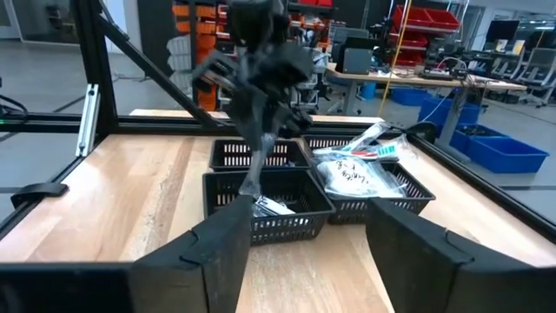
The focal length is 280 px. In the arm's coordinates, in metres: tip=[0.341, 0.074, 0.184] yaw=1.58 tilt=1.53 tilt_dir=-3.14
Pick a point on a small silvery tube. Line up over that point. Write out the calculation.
Small silvery tube: at (255, 165)
Where the gripper would land: below the picture
Offset right in the picture ≈ -0.035 m
Offset up in the picture ≈ 0.219 m
Picture right, in the arm's axes = (cos(yaw), sin(yaw)) = (cos(1.58), sin(1.58)) = (-0.009, 1.000)
Picture up, in the arm's axes = (-sin(yaw), cos(yaw)) = (-1.000, -0.009)
Move = offset right * picture right + offset up * picture up = -0.035 * (-0.009, 1.000) + 0.219 * (-1.000, -0.009) = (-0.219, -0.037) m
Goal = tip + move = (0.341, 0.074) + (-0.219, -0.037) = (0.122, 0.037) m
Distance to move = sqrt((-0.219)^2 + (-0.037)^2) = 0.222 m
Lined up before the move (within 0.02 m)? 0.222 >= 0.02, so no
